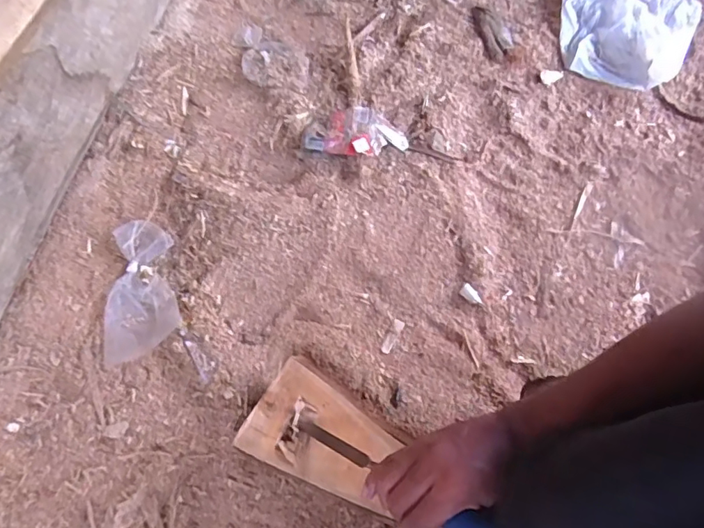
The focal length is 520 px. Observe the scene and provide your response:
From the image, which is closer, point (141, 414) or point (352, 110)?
point (141, 414)

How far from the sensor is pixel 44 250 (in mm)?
647

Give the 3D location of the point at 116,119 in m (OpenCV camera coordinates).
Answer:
(-0.326, -0.201, 0.722)

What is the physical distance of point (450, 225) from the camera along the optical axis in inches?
25.67

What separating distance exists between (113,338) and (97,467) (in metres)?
0.137

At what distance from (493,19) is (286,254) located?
492 mm

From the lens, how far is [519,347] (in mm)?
595

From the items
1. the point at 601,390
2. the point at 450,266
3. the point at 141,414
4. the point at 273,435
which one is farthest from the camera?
the point at 450,266

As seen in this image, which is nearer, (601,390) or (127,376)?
(601,390)

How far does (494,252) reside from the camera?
25.13 inches

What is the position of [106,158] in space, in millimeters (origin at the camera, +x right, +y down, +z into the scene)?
(-331, -142, 706)

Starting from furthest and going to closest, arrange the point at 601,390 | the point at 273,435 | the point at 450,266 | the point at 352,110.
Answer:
the point at 352,110, the point at 450,266, the point at 273,435, the point at 601,390

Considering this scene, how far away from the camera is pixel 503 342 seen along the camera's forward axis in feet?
1.961

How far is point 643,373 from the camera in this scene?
384 millimetres

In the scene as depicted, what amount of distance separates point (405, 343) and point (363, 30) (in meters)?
0.495

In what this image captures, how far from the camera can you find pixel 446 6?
82.3 centimetres

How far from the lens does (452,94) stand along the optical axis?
0.730 m

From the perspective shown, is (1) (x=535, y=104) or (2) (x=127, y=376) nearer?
(2) (x=127, y=376)

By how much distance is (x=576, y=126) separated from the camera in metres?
0.717

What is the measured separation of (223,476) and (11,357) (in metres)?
0.271

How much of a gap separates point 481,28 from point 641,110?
10.29 inches

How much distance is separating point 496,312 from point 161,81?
57.2 cm

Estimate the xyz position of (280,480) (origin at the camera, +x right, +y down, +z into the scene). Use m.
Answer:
(-0.073, 0.222, 0.545)
